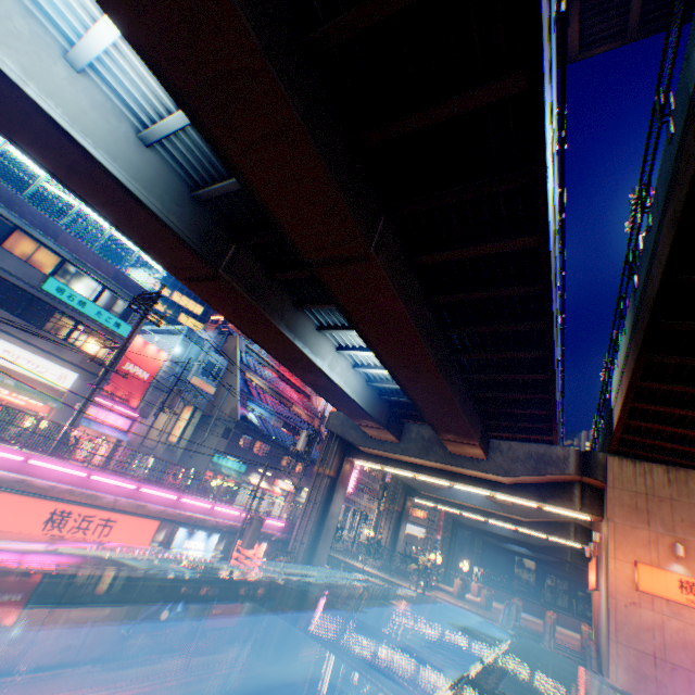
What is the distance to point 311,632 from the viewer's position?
5.71 m

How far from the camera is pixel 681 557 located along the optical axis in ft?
46.9

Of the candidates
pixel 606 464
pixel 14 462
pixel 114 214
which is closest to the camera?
pixel 114 214

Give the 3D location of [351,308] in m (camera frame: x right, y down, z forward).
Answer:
(0.11, -1.15, 10.38)

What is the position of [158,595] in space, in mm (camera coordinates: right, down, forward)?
(-2560, 3353, 4695)

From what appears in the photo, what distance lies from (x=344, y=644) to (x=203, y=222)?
10660 millimetres

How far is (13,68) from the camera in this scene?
6.82 m

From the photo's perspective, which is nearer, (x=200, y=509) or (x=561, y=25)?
(x=561, y=25)

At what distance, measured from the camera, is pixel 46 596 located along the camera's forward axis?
3.68 m

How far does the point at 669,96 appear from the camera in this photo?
310 inches

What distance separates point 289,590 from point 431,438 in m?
17.1

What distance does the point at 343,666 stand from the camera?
533 inches

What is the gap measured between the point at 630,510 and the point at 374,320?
15.4 metres

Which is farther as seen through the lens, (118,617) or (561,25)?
(118,617)

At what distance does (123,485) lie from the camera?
15.7 meters

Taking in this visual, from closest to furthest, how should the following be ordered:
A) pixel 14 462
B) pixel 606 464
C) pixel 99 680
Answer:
pixel 14 462, pixel 99 680, pixel 606 464

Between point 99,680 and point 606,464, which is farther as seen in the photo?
point 606,464

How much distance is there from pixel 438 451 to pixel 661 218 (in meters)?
16.5

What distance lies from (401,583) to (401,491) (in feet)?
43.1

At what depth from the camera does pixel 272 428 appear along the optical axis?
3766 cm

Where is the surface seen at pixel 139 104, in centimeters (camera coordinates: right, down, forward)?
(-500, -584, 836)

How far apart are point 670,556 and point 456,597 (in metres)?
12.8

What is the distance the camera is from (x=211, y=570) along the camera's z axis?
7.22 meters
